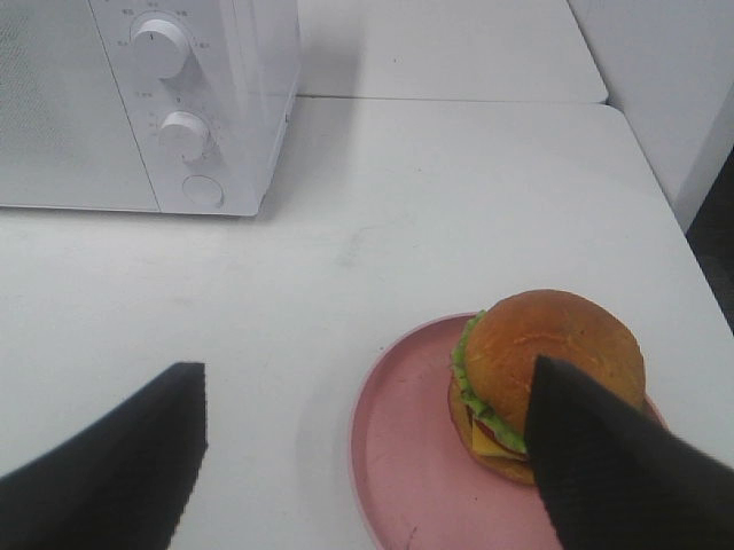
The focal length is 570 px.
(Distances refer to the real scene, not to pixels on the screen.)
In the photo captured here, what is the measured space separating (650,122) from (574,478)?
2.030 ft

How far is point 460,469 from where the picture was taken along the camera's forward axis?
1.255ft

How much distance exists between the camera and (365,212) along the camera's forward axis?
569 millimetres

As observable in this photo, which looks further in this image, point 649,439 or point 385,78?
point 385,78

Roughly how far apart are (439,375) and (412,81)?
0.444 metres

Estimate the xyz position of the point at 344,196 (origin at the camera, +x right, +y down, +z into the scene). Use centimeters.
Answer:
(-2.3, -5.8, 58.6)

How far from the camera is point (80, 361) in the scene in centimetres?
44.6

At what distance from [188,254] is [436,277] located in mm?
227

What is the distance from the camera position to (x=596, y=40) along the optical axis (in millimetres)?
783

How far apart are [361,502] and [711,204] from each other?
18.47 inches

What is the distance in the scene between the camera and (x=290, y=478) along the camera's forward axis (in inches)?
14.98

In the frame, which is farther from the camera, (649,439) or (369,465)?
(369,465)

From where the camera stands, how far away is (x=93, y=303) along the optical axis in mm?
488

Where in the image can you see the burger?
(552, 348)

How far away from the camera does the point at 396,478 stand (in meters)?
0.378

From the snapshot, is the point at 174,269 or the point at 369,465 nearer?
the point at 369,465

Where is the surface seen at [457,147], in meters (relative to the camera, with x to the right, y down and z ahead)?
(0.102, -0.120, 0.647)

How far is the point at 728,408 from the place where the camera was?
41.7 cm
